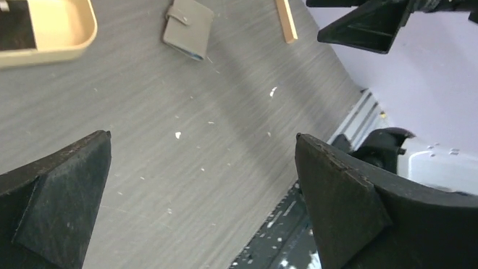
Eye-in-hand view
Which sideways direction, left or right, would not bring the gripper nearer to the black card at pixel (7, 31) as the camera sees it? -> right
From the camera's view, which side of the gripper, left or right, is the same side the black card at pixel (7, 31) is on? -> left
